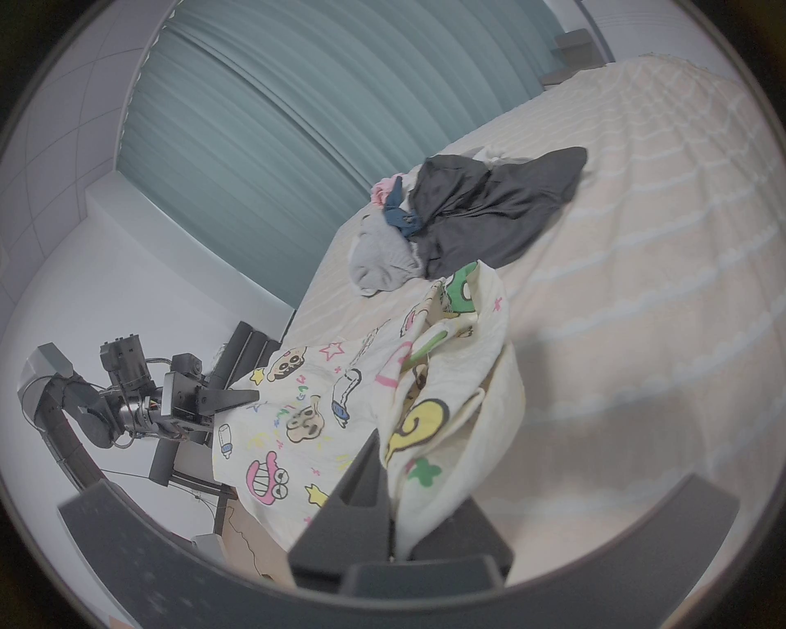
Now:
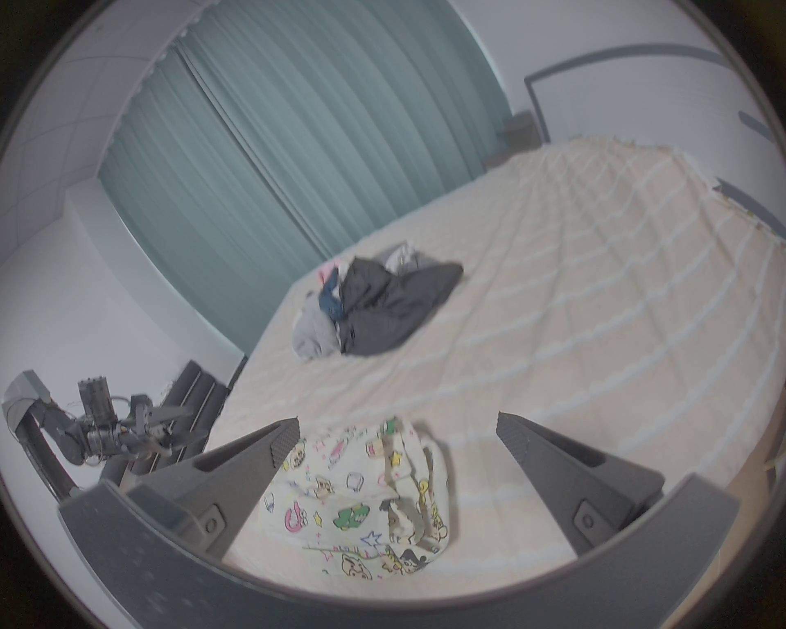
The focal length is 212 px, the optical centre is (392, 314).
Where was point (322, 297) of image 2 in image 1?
[388, 210]
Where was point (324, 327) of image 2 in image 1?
[395, 246]
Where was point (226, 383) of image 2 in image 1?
[278, 339]
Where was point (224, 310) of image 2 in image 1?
[269, 268]
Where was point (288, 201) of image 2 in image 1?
[324, 139]
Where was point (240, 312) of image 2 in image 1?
[285, 268]
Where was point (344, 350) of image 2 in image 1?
[427, 274]
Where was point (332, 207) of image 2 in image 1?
[374, 138]
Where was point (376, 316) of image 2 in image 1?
[478, 218]
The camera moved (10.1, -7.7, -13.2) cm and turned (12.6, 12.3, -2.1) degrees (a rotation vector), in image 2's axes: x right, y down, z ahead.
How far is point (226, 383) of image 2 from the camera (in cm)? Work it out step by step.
Same point in image 1: (278, 339)
Lens distortion: too large to triangulate
Depth by eye ≈ 183.4 cm
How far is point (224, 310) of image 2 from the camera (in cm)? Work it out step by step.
Same point in image 1: (269, 268)
Lens distortion: too large to triangulate
Depth by eye ≈ 185.3 cm
